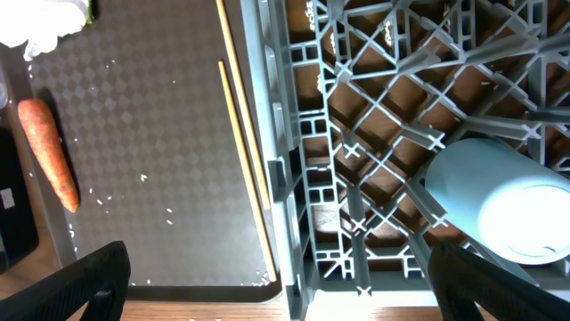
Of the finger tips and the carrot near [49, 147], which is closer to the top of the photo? the carrot near [49, 147]
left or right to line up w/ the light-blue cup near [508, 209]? right
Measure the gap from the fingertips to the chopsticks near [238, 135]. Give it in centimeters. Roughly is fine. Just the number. 21
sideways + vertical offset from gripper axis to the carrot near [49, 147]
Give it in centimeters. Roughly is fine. left: 26, then down: 5
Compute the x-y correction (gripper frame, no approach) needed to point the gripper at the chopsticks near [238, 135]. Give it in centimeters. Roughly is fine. left: 5, then down: 3
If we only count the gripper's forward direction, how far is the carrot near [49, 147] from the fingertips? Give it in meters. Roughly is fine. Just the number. 0.22
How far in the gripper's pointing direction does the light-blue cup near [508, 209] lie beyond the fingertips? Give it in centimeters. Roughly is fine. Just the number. 7
